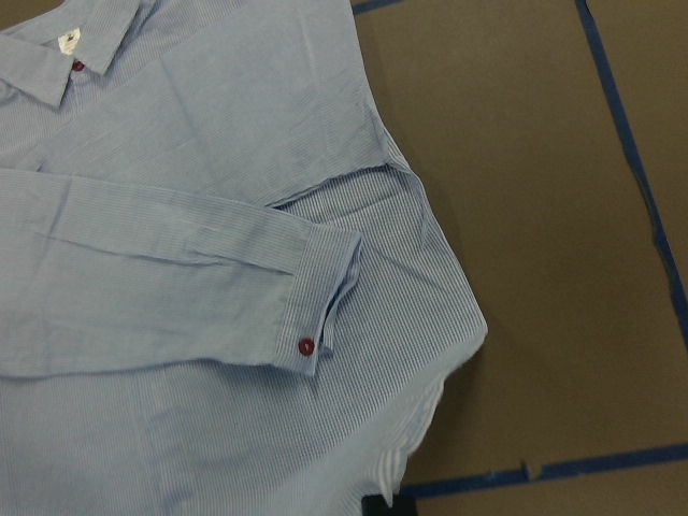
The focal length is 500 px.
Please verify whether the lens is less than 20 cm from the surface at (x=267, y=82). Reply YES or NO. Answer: NO
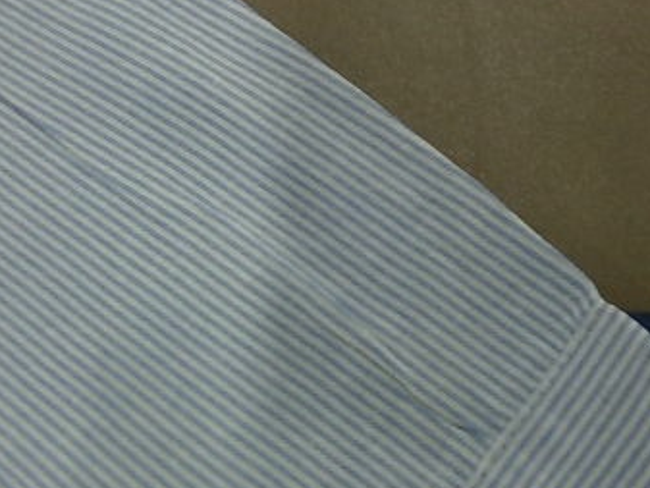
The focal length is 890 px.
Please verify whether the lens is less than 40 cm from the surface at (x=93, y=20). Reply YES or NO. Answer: YES
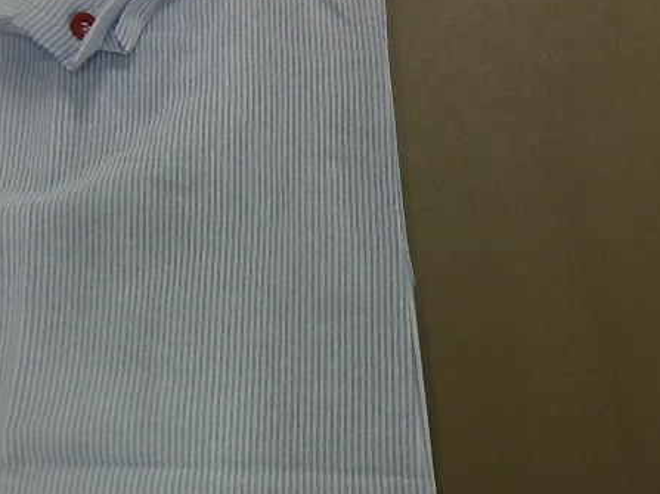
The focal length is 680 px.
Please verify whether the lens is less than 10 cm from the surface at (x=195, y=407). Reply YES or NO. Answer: NO
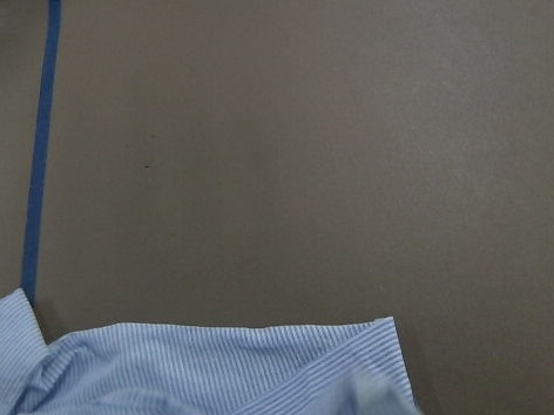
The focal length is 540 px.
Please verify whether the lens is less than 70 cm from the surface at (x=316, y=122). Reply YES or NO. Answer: YES
